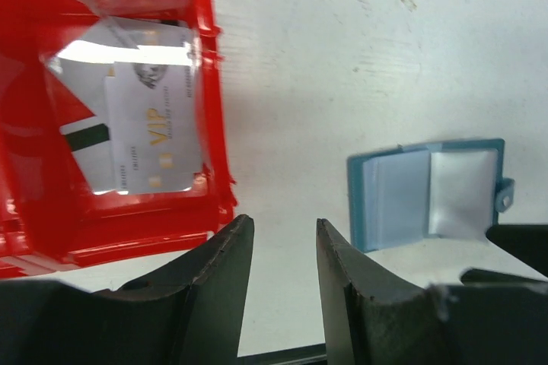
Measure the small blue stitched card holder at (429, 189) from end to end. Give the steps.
True size ≈ 15.6 cm
Edges: (349, 202), (513, 185)
Size in the image = sqrt((513 - 349)^2 + (202 - 185)^2) = 165 px
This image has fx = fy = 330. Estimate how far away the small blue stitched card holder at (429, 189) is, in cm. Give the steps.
Distance = focal length * true size / size in the image = 330 * 15.6 / 165 = 31.2 cm
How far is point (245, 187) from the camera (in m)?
0.288
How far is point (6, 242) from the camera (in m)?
0.174
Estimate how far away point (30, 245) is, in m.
0.179
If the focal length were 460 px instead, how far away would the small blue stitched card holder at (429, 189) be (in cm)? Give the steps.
Distance = focal length * true size / size in the image = 460 * 15.6 / 165 = 43.5 cm
